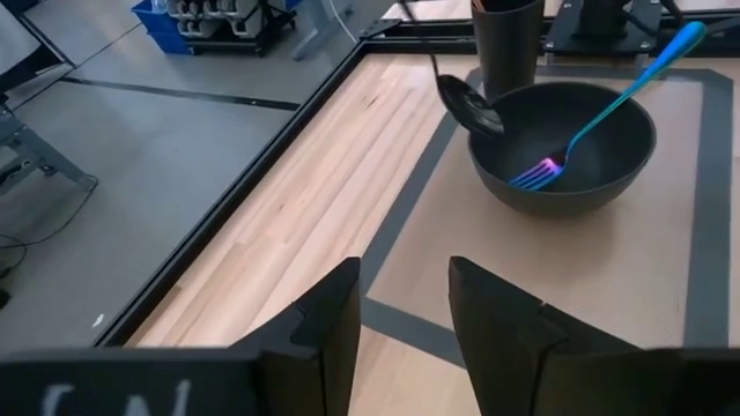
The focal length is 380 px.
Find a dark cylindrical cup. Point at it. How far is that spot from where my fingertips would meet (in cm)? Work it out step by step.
Where the fingertips would meet: at (407, 277), depth ≈ 11.0 cm
Dark cylindrical cup: at (507, 24), depth ≈ 38.1 cm
Forward = object depth - fingertip depth = 38.1 - 11.0 = 27.1 cm
Right of the fingertips ≈ 12.7 cm
Down from the fingertips ≈ -21.1 cm
Distance = √(forward² + right² + down²) = √(27.1² + 12.7² + (-21.1)²) = 36.6 cm
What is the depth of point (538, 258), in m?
0.341
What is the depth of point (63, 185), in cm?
245.2
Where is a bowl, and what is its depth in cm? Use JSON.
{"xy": [546, 110], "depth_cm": 38.6}
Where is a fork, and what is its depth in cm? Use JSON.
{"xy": [546, 171], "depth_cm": 36.6}
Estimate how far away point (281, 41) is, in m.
3.060
